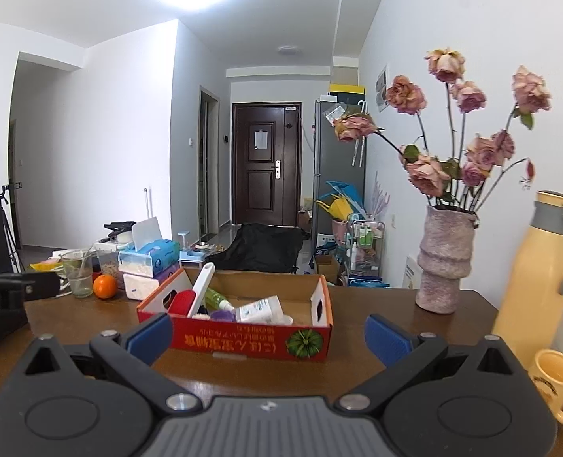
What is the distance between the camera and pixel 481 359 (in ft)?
0.209

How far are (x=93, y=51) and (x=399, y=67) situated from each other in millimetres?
3361

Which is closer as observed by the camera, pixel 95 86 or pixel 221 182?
pixel 95 86

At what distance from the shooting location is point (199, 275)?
62.3 centimetres

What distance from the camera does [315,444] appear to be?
0.137 ft

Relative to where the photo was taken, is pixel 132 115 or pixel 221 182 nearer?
pixel 132 115

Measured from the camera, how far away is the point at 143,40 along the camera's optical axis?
98.21 inches

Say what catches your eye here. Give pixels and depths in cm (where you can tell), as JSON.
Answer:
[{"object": "brown table", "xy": [348, 356], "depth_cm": 45.9}, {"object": "yellow mug", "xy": [556, 386]}, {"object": "white bottle", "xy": [261, 309], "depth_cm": 51.3}, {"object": "yellow flask", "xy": [530, 273]}, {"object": "green spray bottle", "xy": [216, 297], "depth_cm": 60.5}, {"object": "red cardboard box", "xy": [229, 339], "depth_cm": 44.3}]

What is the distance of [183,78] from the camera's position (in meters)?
2.831

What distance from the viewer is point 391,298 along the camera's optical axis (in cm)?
68.6

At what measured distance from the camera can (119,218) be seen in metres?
2.926

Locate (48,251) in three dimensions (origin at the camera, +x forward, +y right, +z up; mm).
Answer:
(3104, -3179, -265)

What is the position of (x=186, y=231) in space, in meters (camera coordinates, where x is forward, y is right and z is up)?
(3.332, -1.105, -0.030)

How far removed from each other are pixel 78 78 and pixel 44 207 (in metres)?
1.787

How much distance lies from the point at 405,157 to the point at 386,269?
65.17 inches

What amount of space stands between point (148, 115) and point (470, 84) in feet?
9.823

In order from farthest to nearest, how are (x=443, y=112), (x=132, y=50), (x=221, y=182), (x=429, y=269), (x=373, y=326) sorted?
(x=221, y=182) > (x=132, y=50) > (x=443, y=112) > (x=429, y=269) > (x=373, y=326)

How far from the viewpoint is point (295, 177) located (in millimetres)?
4857
